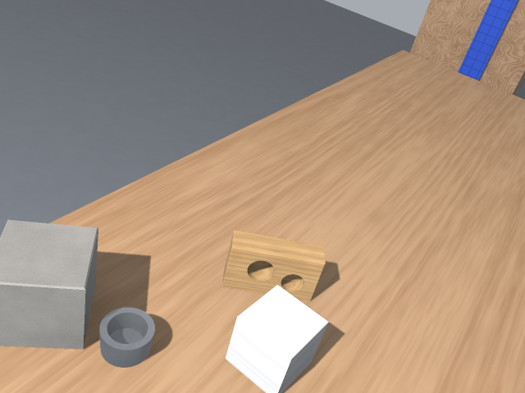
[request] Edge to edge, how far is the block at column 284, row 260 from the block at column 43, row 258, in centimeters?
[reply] approximately 10 centimeters
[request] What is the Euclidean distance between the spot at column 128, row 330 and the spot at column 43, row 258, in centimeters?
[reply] approximately 8 centimeters
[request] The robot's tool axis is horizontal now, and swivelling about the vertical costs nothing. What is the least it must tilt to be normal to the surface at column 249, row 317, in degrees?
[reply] approximately 90°
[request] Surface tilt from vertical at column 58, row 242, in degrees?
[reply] approximately 90°
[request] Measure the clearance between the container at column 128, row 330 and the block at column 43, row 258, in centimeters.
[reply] approximately 1 centimeter
